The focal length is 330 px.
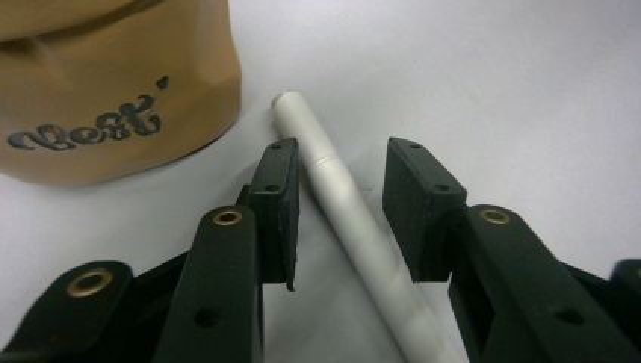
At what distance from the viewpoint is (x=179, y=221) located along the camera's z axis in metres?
0.104

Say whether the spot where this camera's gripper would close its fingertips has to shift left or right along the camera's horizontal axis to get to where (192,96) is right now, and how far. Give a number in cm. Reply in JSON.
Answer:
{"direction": "left", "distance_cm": 3.8}

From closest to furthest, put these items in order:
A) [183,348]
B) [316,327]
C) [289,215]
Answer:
1. [183,348]
2. [289,215]
3. [316,327]

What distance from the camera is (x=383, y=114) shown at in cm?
12.2

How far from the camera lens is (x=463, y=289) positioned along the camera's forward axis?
67 mm

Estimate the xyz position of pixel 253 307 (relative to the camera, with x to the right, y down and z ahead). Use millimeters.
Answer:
(-10, 19, 50)

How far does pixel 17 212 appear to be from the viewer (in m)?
0.103

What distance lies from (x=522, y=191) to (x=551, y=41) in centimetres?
7.2

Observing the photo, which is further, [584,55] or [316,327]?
[584,55]

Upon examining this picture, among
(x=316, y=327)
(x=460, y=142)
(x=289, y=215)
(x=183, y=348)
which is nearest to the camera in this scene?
(x=183, y=348)

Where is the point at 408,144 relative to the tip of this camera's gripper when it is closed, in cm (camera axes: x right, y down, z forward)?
(2.0, -0.6, -1.6)

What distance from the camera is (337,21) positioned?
5.37 inches

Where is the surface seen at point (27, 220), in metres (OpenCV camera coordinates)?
(-0.092, 0.012, 0.103)

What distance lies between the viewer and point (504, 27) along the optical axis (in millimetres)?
139

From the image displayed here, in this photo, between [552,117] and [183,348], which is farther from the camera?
[552,117]

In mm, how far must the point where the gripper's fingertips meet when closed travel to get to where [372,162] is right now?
15

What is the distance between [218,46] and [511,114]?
0.350 feet

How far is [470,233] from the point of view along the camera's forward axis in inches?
2.58

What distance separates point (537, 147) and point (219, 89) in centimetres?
11.2

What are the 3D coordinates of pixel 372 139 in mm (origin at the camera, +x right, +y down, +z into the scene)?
(19, -15, 118)

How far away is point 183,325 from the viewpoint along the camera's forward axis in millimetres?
46

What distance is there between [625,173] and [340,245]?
0.348 ft

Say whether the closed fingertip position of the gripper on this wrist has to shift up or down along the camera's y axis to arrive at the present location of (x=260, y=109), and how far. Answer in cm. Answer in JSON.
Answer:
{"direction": "up", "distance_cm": 2.2}

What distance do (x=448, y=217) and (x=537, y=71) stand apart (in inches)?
3.90

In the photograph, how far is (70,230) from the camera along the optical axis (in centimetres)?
10.2

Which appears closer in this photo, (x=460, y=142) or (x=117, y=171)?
(x=117, y=171)

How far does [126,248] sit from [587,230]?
0.149m
